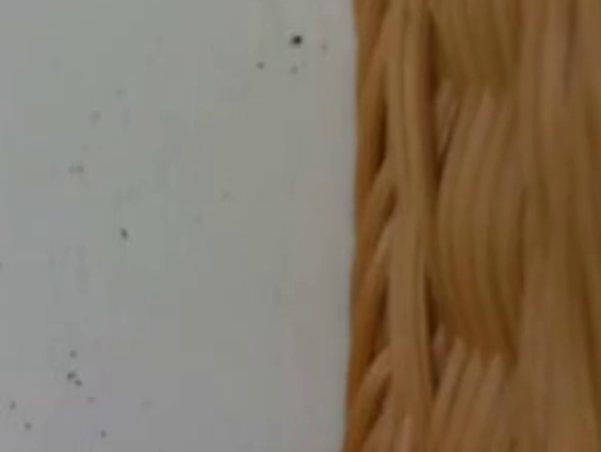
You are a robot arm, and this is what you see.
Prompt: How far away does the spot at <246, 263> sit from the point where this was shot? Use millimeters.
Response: approximately 144 mm

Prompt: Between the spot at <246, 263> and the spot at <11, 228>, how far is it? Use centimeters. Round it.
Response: approximately 3 cm

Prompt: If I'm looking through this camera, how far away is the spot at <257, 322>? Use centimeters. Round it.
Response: approximately 15 cm

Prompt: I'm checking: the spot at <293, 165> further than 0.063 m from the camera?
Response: yes

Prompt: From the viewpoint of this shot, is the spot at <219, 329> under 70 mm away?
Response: no

